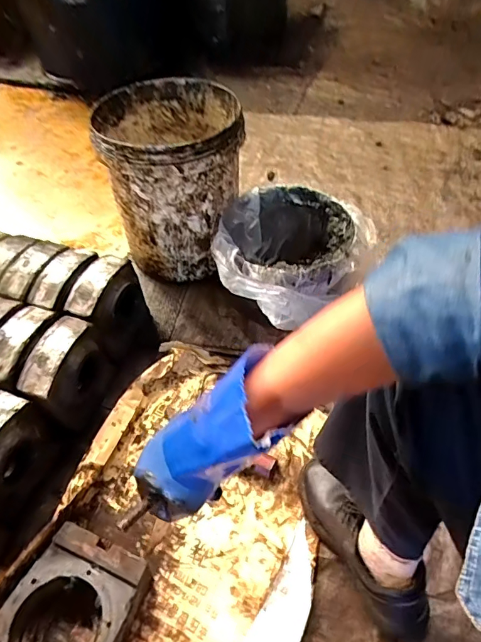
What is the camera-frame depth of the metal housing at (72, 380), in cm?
80.2
